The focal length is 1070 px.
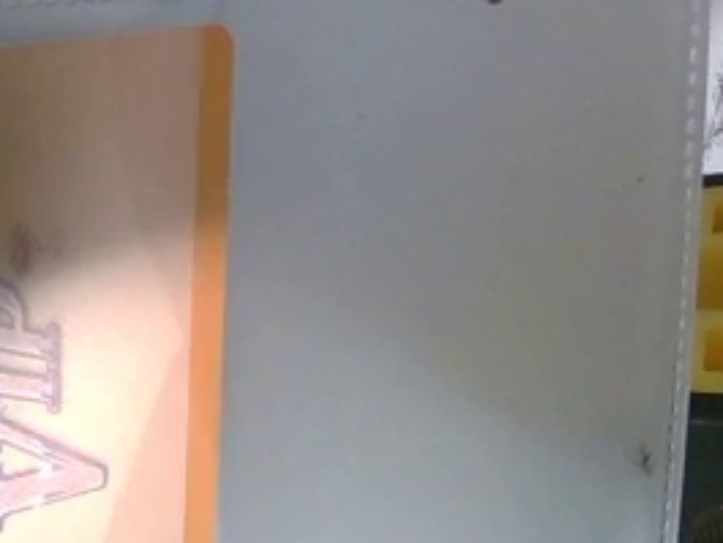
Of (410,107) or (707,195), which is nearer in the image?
(410,107)

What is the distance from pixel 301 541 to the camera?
0.136m

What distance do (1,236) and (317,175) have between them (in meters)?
0.037

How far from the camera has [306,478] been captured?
13.3cm

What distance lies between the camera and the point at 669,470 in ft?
0.361

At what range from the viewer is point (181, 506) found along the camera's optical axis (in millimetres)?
133

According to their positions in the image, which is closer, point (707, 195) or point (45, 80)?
point (45, 80)

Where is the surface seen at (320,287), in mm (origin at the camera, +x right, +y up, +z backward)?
(-5, -2, -124)

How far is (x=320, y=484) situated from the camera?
0.434 ft

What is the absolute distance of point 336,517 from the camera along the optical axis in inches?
5.22

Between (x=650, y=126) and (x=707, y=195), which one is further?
(x=707, y=195)

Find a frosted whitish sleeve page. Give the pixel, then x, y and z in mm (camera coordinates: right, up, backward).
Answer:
[454,364], at (9, -10, -119)

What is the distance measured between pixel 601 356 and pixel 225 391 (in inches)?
1.89

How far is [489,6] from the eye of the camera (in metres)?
0.105

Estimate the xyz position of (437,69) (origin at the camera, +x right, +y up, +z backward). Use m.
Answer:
(0.008, 0.021, -0.110)

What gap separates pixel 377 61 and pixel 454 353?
3.2cm

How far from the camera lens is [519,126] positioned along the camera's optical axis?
0.352ft

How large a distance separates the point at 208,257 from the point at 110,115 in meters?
0.024
